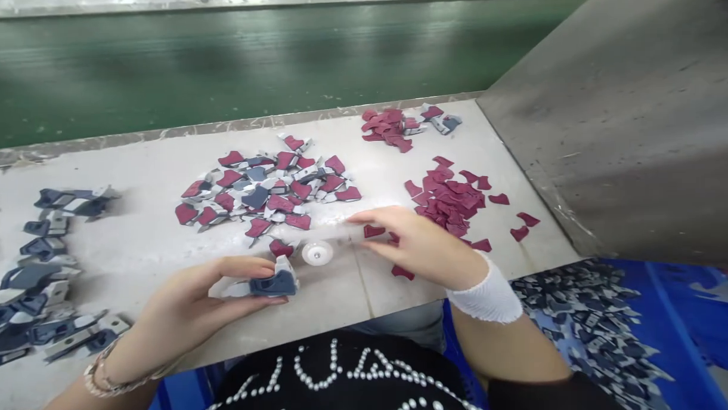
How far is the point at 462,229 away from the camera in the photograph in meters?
0.306

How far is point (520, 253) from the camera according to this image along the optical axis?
1.089 feet

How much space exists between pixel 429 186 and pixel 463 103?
0.247 meters

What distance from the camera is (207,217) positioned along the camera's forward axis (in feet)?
0.709

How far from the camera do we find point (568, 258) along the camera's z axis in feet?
1.145

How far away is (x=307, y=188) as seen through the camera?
0.249 meters

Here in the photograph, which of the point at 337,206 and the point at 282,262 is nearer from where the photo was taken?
the point at 282,262

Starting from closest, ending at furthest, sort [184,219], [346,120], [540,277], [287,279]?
[287,279] → [184,219] → [346,120] → [540,277]

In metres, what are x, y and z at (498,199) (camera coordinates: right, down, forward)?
(0.218, -0.013, 0.343)

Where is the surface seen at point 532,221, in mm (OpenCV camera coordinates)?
(271, 35, 351)

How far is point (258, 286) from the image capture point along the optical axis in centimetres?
15.3

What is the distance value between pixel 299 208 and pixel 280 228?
0.176 feet

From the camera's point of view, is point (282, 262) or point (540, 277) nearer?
point (282, 262)

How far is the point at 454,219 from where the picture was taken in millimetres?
307

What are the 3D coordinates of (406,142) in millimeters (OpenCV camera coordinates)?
(71, -145, 335)

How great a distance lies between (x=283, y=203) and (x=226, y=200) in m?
0.090

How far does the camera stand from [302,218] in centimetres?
24.9

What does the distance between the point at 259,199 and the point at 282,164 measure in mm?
80

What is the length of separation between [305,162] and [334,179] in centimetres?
5.8

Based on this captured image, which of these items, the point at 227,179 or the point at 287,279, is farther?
the point at 227,179

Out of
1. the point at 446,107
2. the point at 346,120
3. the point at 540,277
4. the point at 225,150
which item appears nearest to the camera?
the point at 225,150

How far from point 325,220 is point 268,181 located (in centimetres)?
10.9

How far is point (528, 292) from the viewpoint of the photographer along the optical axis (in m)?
0.543
